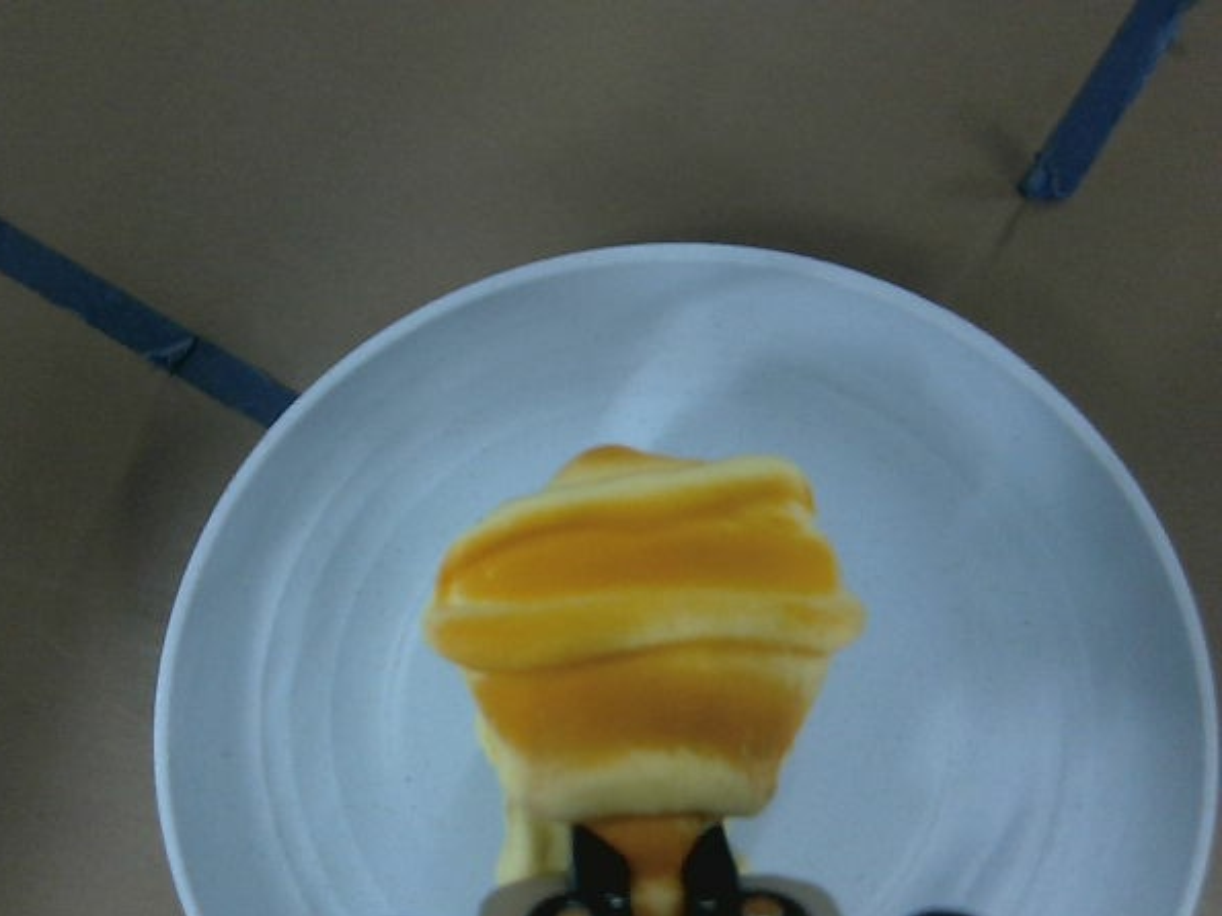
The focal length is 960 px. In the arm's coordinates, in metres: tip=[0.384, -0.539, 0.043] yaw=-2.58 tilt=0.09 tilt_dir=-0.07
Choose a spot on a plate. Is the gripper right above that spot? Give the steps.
Plate: pixel (1005, 760)
Spot straight below the gripper: (639, 836)
Error right in the image ≈ 0.076 m
Error up in the image ≈ -0.002 m
Image right, in the arm's axes = (cos(yaw), sin(yaw)) = (cos(-2.58), sin(-2.58)) = (-0.846, -0.533)
Image up, in the arm's axes = (-sin(yaw), cos(yaw)) = (0.533, -0.846)
Move = error right * image right + error up * image up = 0.076 * (-0.846, -0.533) + (-0.002) * (0.533, -0.846) = (-0.065, -0.039) m
New position = tip + move = (0.384, -0.539) + (-0.065, -0.039) = (0.319, -0.578) m
Distance to move = sqrt((-0.065)^2 + (-0.039)^2) = 0.076 m
Lined up (within 0.02 m)? 0.076 >= 0.02, so no
